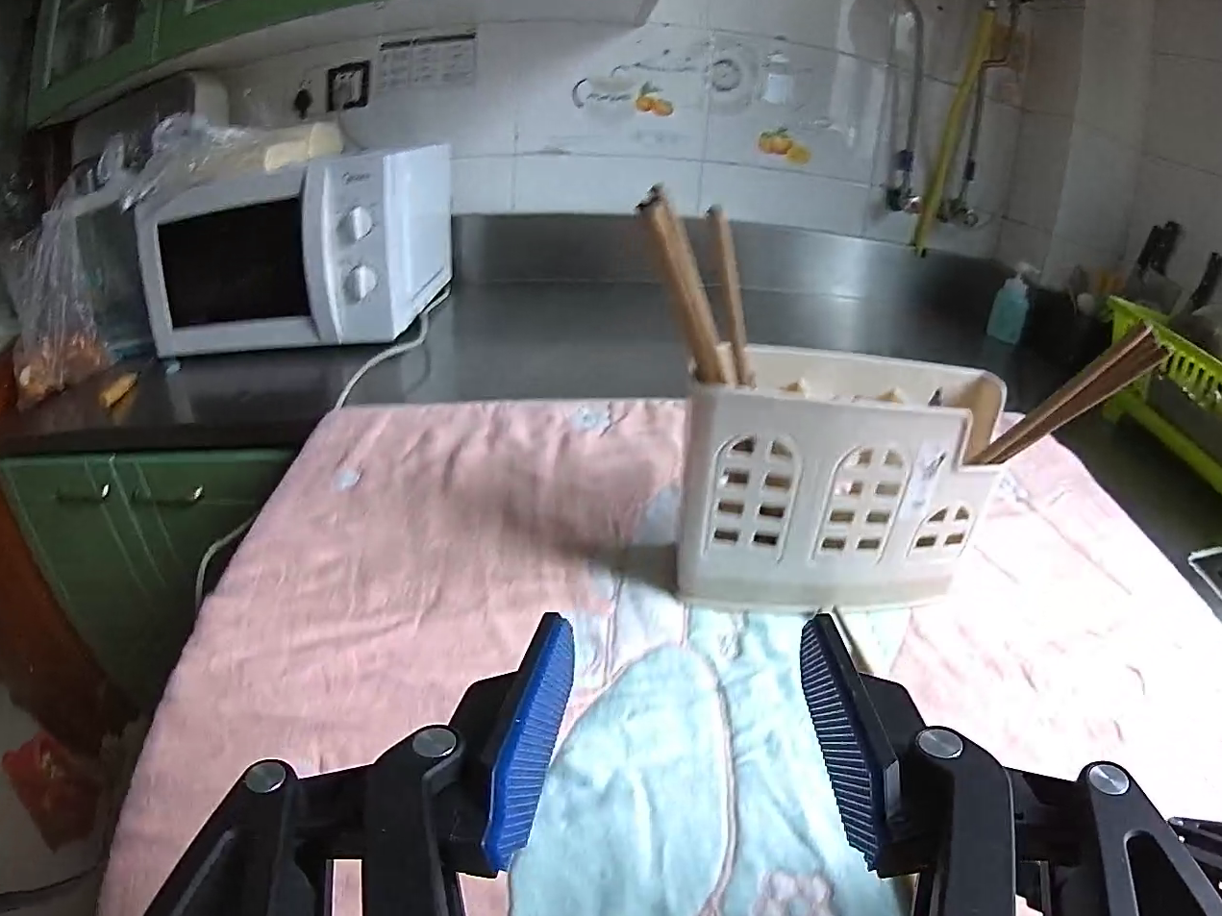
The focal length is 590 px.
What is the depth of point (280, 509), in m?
0.376
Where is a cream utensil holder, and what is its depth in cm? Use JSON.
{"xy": [836, 492], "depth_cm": 30.8}
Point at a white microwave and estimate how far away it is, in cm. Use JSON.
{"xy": [298, 261], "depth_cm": 58.8}
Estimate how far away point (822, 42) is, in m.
0.824
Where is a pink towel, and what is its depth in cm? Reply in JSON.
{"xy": [413, 550], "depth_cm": 36.3}
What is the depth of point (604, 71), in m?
0.820
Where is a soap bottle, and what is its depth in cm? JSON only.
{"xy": [1010, 309], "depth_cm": 96.4}
